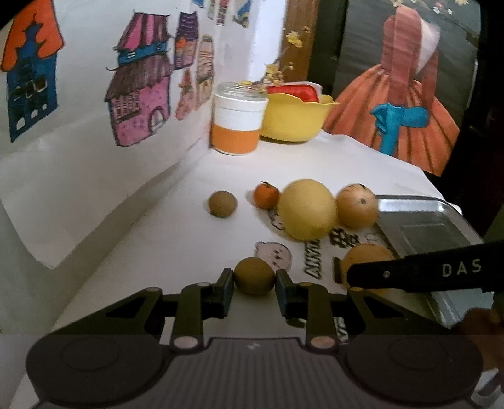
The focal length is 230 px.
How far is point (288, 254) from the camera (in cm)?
20.6
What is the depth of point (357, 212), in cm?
22.6
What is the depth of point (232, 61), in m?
0.368
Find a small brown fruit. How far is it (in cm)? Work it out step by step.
Position in the image: (221, 202)
Endpoints: (208, 204), (236, 204)
Apparent span = 236 − 208 = 28 px
Real span ≈ 2.8 cm
Distance = focal length × real span ÷ apparent span = 230 × 2.8 ÷ 28 = 23.0 cm
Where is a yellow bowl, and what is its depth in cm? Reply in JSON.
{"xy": [291, 120], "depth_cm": 38.7}
